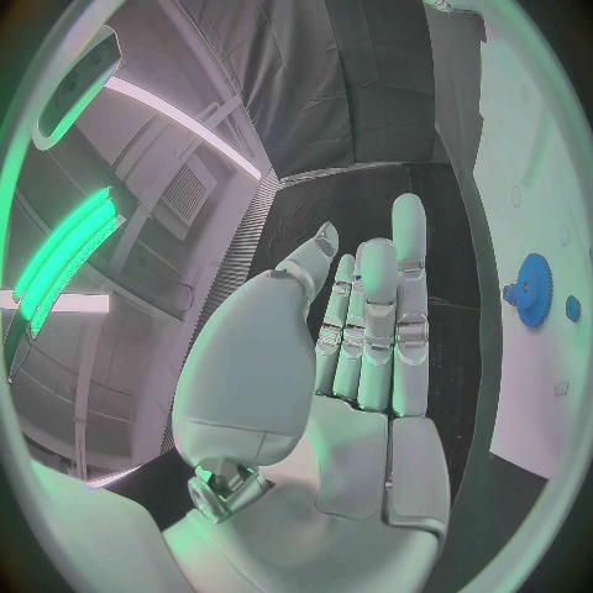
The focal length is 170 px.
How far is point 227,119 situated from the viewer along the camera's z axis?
144.5 centimetres

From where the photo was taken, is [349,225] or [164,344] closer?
[349,225]

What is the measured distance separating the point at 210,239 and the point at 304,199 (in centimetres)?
95.1

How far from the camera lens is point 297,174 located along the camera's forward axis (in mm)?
1212

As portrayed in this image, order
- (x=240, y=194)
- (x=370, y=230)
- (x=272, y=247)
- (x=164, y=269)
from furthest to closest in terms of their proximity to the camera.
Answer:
(x=240, y=194) → (x=164, y=269) → (x=272, y=247) → (x=370, y=230)

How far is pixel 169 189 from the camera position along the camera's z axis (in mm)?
1129

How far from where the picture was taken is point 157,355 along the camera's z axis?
112.9 cm

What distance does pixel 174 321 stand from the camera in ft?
3.925

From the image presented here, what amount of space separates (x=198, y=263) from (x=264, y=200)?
2.454 ft

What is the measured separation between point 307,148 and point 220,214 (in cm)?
102.2

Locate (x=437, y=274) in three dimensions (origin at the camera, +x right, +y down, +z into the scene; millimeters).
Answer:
(600, -80, 576)

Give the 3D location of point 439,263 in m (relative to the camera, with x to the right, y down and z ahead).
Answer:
(0.619, -0.121, 0.584)

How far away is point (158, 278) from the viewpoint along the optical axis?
3.965 ft

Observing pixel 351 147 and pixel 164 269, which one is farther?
pixel 164 269

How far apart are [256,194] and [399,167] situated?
1194mm

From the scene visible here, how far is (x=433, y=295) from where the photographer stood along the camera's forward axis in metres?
0.566

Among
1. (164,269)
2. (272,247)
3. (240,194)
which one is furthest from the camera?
(240,194)

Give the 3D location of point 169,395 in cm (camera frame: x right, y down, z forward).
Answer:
(-101.9, 62.0, 100.2)

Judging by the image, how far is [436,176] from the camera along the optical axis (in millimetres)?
685

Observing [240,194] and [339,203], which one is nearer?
[339,203]

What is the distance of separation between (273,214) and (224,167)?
3.448ft

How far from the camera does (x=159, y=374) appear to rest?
1092mm

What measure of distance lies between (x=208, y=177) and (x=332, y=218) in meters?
1.412
